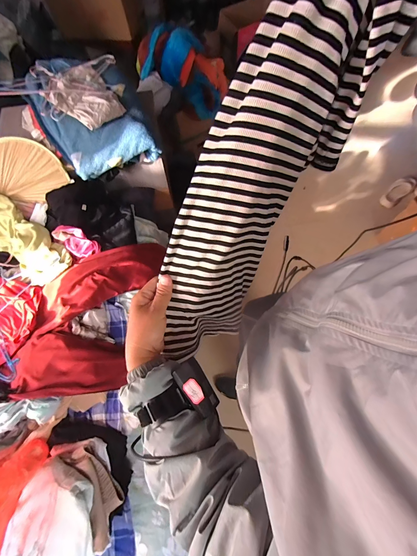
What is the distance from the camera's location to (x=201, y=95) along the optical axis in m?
1.37

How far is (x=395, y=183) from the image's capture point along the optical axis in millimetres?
1615

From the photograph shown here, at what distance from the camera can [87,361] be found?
2.645ft

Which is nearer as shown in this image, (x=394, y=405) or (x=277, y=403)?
(x=394, y=405)

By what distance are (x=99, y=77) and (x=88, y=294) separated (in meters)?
0.77

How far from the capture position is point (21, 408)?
0.73m

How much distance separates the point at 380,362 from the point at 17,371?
980 millimetres

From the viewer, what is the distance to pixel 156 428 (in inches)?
12.14

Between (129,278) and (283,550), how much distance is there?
903 millimetres

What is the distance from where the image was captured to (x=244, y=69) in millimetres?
263

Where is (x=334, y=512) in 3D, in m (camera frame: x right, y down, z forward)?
(0.087, 0.162, 0.173)

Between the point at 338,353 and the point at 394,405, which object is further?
the point at 338,353

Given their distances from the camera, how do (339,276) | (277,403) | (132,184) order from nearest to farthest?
(277,403) → (339,276) → (132,184)

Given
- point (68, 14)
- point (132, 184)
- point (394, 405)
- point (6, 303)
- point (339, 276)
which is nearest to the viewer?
point (394, 405)

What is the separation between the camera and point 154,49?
126.8 centimetres

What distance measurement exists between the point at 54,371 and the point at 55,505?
0.36 meters

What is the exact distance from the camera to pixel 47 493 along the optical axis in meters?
0.71

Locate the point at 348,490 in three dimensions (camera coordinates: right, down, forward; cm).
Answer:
(9.2, 13.9, 16.4)

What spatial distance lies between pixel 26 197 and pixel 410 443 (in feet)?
4.03

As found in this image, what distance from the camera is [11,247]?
953 mm

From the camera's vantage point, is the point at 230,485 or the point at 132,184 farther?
the point at 132,184

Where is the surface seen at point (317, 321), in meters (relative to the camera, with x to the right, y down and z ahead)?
(0.133, 0.053, 0.305)

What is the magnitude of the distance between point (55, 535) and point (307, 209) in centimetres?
186.5
